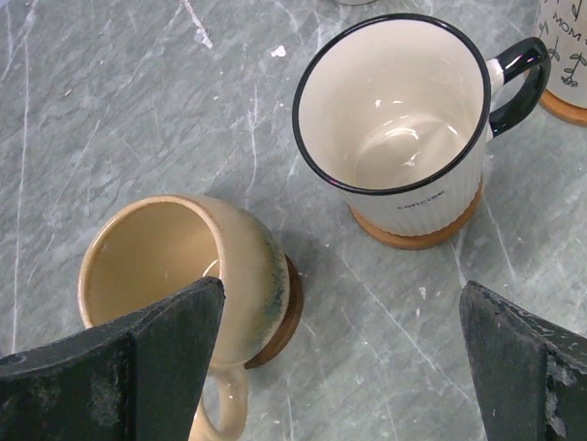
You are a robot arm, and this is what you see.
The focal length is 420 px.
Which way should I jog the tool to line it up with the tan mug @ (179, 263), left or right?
left
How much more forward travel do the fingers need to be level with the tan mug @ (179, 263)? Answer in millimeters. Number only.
72
